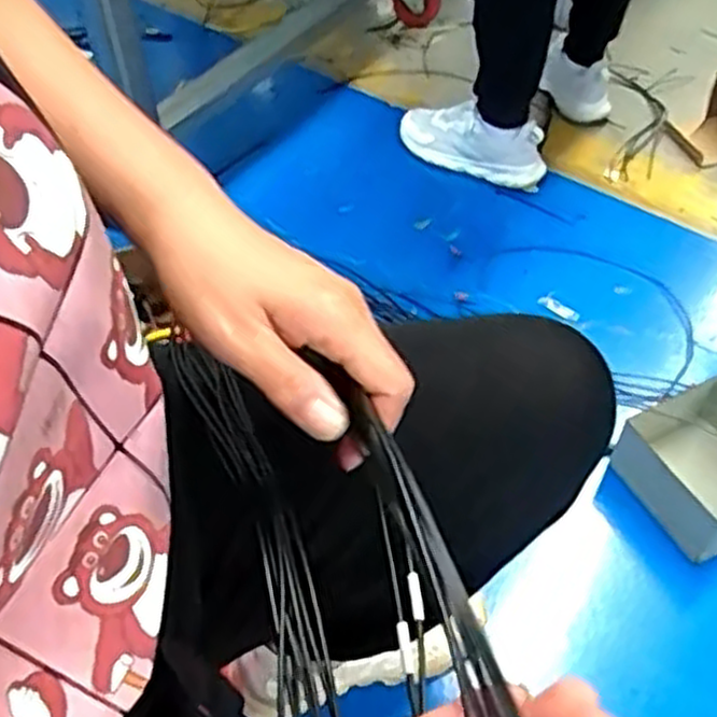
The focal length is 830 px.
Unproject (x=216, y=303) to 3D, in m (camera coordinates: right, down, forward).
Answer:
(-0.058, -0.023, 0.343)

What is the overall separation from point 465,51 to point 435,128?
0.27m

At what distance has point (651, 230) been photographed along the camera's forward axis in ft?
4.01

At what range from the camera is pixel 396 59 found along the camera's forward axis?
1.50 meters

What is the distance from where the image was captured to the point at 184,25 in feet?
5.09

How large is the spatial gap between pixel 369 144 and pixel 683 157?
20.18 inches

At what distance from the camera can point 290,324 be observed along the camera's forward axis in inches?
13.68

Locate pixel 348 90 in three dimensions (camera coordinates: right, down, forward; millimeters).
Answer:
(-17, -463, 1438)

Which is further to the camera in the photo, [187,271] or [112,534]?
[187,271]

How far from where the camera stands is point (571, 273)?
1.19 meters

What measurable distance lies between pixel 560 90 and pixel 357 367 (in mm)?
1156

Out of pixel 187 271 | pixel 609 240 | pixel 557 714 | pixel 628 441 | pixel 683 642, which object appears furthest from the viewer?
pixel 609 240

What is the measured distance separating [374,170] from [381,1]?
1.361 ft

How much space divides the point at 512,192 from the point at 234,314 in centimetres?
99.1

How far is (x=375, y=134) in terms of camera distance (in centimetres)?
139.5

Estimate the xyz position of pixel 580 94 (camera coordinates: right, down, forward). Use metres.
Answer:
(0.364, -0.432, 1.341)

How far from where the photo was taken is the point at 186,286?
34.6 cm

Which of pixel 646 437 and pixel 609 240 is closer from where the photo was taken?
pixel 646 437

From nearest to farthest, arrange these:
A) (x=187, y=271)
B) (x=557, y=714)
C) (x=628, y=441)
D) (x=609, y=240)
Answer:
(x=557, y=714) < (x=187, y=271) < (x=628, y=441) < (x=609, y=240)

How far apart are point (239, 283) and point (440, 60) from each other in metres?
1.30

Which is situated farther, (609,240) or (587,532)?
(609,240)

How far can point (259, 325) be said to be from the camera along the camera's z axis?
1.136 feet

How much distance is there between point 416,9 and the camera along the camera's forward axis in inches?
59.09
